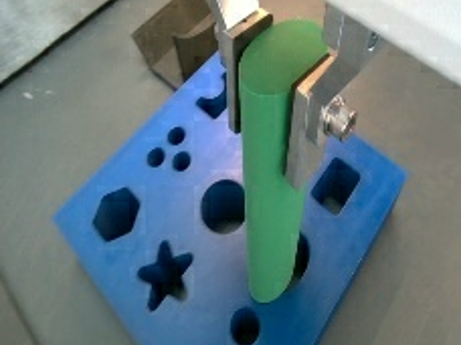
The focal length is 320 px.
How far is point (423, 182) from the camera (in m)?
0.335
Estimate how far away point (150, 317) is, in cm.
24.2
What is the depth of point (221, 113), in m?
0.351
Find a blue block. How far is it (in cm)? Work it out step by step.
Pixel: (166, 251)
Opposite edges: (87, 183), (327, 320)
Size in pixels = √((327 - 87)² + (320 - 183)²) = 276 px
Physical size ≈ 23.6 cm
Depth = focal length · physical size / size in pixels = 320 · 23.6 / 276 = 27.4 cm
